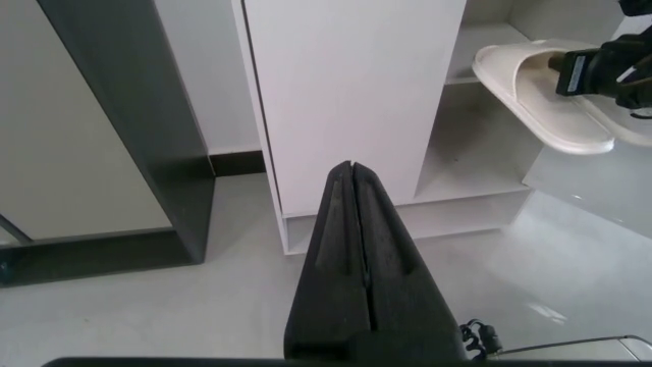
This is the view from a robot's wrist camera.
farther from viewpoint the white slippers seen at column 539, row 86 vs the spot at pixel column 463, row 154 = spot at pixel column 463, row 154
the spot at pixel column 546, row 303 z-depth (inches) = 24.9
the spot at pixel column 84, row 18 camera distance (inches) = 14.4
